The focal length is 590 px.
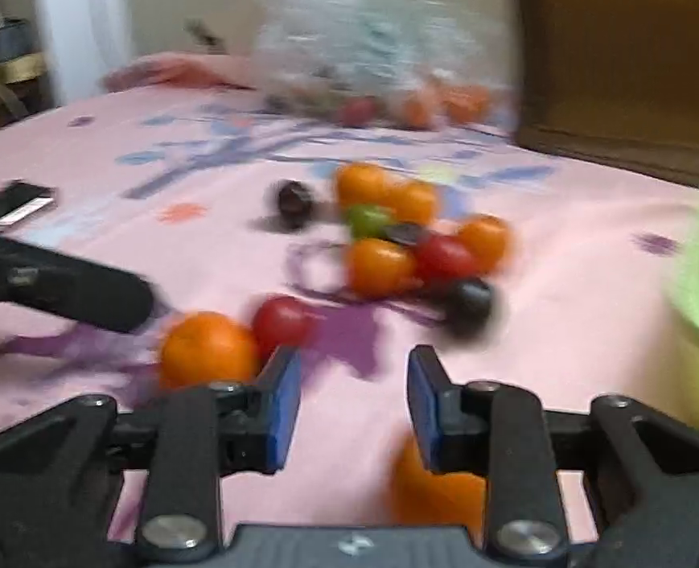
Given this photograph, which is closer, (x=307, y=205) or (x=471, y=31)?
(x=307, y=205)

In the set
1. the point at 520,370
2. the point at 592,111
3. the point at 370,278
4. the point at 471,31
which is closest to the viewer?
the point at 520,370

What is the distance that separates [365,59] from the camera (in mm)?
508

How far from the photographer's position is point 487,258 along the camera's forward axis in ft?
0.90

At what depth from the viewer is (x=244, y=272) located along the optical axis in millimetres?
311

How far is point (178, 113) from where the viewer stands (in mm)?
617

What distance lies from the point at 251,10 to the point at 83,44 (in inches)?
15.13

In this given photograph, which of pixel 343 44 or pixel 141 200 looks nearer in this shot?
pixel 141 200

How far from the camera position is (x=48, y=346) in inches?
10.34

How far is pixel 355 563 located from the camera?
5.4 cm

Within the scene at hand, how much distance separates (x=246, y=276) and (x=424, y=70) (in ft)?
1.00

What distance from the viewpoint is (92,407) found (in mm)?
88

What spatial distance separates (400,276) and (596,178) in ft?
0.64

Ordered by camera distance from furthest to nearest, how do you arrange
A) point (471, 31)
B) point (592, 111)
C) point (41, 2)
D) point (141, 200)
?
point (41, 2) → point (471, 31) → point (592, 111) → point (141, 200)

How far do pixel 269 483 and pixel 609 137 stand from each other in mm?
398

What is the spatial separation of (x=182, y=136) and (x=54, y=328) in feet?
1.02

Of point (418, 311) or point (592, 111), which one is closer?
point (418, 311)

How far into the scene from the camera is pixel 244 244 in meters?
0.34

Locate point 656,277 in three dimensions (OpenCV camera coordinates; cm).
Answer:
(15.1, 0.0, 27.0)

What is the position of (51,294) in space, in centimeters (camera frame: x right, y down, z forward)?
(-7.9, 0.4, 14.7)

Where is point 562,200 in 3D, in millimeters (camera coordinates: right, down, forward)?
(132, -50, 353)

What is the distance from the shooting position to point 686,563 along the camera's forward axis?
4.8 centimetres

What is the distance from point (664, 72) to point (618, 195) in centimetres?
15.0
